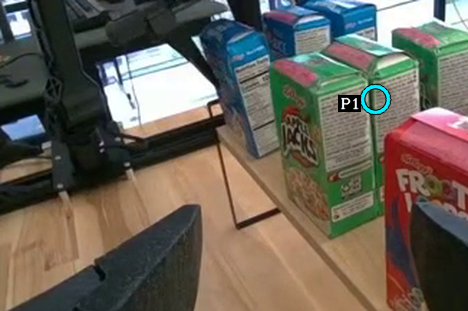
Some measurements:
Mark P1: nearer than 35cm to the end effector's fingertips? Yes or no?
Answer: Yes.
